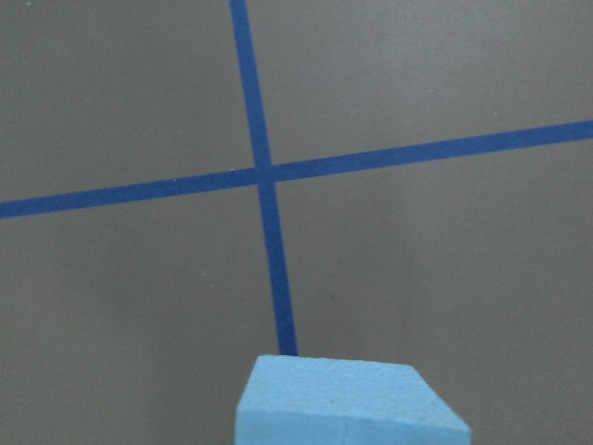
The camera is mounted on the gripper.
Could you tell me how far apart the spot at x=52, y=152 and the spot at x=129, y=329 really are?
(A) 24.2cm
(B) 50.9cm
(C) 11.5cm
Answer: (C)
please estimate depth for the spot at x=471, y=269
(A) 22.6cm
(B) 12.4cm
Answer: (A)
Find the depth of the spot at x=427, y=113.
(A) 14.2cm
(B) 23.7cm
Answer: (B)
